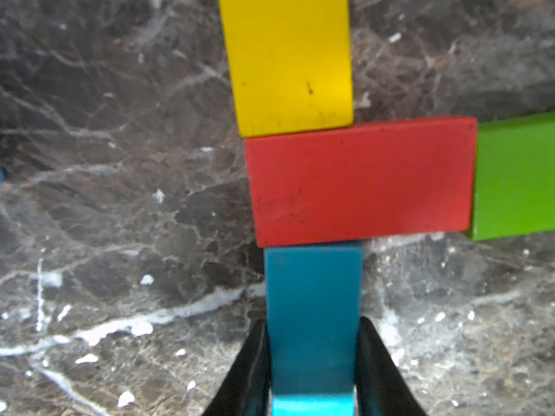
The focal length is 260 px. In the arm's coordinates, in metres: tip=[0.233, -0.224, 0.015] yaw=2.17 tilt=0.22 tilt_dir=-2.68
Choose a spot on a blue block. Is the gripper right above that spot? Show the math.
Blue block: at (313, 290)
Spot straight below the gripper: (308, 329)
Error right in the picture ≈ 0.001 m
Error up in the picture ≈ 0.025 m
Picture right, in the arm's axes = (cos(yaw), sin(yaw)) = (cos(2.17), sin(2.17)) = (-0.564, 0.826)
Picture up, in the arm's axes = (-sin(yaw), cos(yaw)) = (-0.826, -0.564)
Move = error right × picture right + error up × picture up = 0.001 × (-0.564, 0.826) + 0.025 × (-0.826, -0.564) = (-0.021, -0.013) m
Target = tip + move = (0.233, -0.224) + (-0.021, -0.013) = (0.212, -0.237) m
Distance to move = √((-0.021)² + (-0.013)²) = 0.025 m
Lined up (within 0.02 m)? 0.025 ≥ 0.02, so no
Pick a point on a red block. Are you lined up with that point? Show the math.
Red block: at (360, 181)
Spot straight below the gripper: (308, 329)
Error right in the picture ≈ 0.014 m
Error up in the picture ≈ 0.056 m
Picture right, in the arm's axes = (cos(yaw), sin(yaw)) = (cos(2.17), sin(2.17)) = (-0.564, 0.826)
Picture up, in the arm's axes = (-sin(yaw), cos(yaw)) = (-0.826, -0.564)
Move = error right × picture right + error up × picture up = 0.014 × (-0.564, 0.826) + 0.056 × (-0.826, -0.564) = (-0.054, -0.020) m
Target = tip + move = (0.233, -0.224) + (-0.054, -0.020) = (0.179, -0.244) m
Distance to move = √((-0.054)² + (-0.020)²) = 0.058 m
Lined up (within 0.02 m)? 0.058 ≥ 0.02, so no
